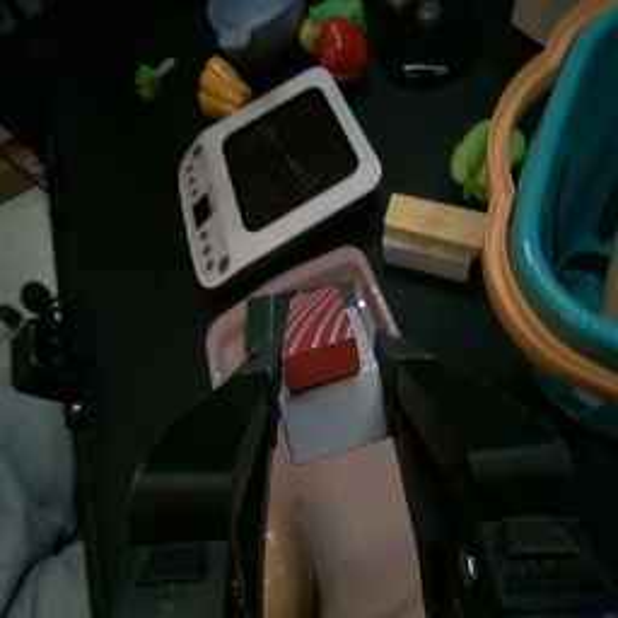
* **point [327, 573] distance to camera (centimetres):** 24.3
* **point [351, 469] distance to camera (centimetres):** 26.6
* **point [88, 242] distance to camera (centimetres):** 42.5
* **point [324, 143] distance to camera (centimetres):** 35.2
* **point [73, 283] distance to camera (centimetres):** 40.3
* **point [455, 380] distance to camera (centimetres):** 10.1
